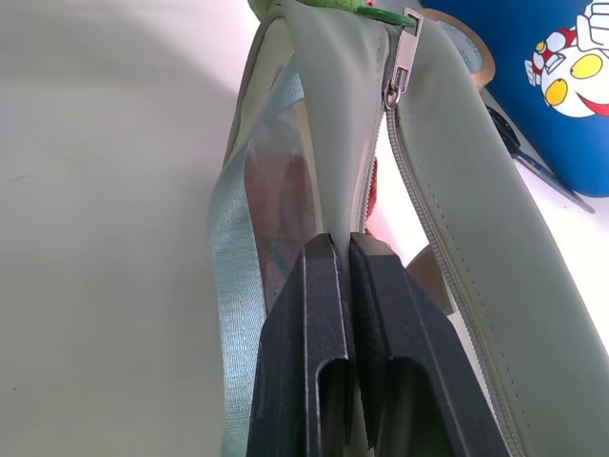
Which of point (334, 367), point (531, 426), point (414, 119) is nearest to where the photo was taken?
point (334, 367)

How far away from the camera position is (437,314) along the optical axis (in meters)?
0.07

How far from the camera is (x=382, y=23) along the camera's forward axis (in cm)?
12.2

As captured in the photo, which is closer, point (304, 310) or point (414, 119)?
point (304, 310)

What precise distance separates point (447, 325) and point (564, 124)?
42.0 cm

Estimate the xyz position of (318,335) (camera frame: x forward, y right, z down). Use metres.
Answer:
(0.061, 0.003, 0.017)

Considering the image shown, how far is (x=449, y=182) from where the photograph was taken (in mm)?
111

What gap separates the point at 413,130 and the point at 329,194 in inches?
1.73

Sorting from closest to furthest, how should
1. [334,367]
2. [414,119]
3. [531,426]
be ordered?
[334,367]
[531,426]
[414,119]

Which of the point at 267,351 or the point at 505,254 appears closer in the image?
the point at 267,351

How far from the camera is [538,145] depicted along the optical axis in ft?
1.35

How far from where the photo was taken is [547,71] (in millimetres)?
373

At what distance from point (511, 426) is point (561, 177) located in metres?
0.42

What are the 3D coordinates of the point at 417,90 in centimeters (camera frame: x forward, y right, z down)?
(12.2, 3.8, -4.4)

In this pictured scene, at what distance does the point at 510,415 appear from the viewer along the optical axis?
3.42 inches

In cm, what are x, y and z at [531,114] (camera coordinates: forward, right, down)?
(40.3, 24.9, -12.2)

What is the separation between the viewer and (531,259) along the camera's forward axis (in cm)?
9.8

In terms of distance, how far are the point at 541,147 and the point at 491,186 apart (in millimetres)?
378

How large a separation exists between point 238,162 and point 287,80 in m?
0.04

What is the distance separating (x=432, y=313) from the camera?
0.07 meters

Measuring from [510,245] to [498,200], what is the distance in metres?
0.01

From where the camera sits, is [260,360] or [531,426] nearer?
[260,360]

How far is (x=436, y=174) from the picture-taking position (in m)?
0.11
